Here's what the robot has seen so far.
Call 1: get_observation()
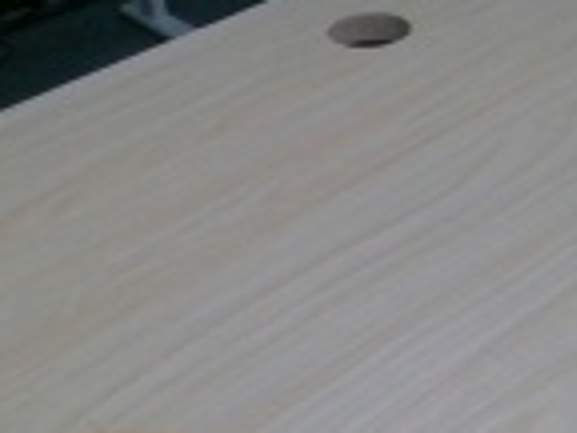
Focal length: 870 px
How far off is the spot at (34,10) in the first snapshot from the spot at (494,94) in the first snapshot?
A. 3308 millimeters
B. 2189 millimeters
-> B
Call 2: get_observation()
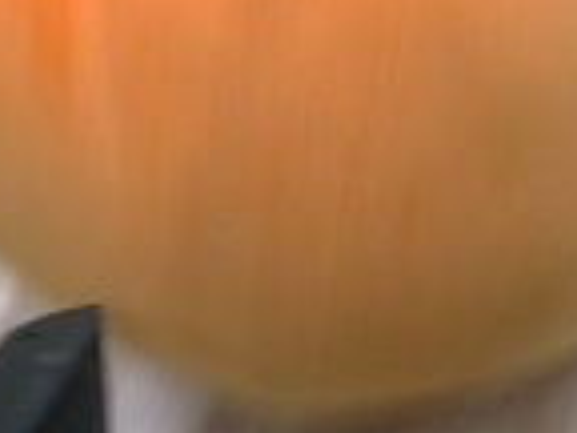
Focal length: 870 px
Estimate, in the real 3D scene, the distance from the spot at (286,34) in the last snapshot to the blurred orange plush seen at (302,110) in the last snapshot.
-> 9 millimeters
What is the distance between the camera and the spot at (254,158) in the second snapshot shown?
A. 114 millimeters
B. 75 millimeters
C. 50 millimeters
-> A
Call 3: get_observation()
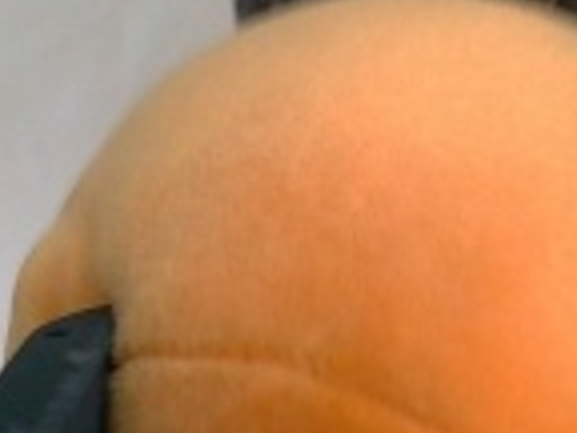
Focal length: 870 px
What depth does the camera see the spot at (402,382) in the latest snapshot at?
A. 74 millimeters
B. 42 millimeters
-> A
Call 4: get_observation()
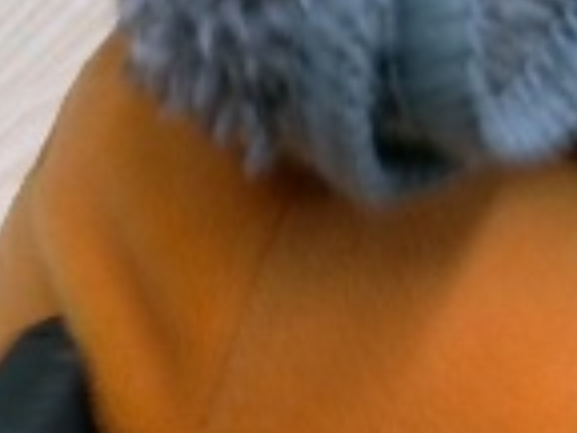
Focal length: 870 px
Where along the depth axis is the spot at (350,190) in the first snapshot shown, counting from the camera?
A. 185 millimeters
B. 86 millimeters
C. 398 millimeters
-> C
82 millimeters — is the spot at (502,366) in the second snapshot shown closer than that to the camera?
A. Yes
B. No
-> B
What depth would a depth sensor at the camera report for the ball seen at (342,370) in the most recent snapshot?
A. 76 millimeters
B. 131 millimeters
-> A
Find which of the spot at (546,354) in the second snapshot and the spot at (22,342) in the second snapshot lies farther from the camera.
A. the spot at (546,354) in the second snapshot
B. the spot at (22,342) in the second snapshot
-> A
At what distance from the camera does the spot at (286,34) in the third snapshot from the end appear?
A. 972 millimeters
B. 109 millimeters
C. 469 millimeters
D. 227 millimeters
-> B
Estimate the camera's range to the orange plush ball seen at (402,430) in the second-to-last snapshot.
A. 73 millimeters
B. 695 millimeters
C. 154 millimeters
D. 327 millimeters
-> A
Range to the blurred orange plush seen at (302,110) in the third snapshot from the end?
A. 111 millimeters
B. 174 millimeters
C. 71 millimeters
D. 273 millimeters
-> A
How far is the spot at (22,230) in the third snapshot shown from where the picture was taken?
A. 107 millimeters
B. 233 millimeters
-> B
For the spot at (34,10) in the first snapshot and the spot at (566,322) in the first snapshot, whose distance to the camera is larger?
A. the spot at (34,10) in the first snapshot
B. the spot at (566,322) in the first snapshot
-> A
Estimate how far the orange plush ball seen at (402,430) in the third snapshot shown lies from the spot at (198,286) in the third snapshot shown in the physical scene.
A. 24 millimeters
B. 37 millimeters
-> A
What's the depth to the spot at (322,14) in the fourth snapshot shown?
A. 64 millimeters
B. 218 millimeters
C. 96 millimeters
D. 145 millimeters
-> A
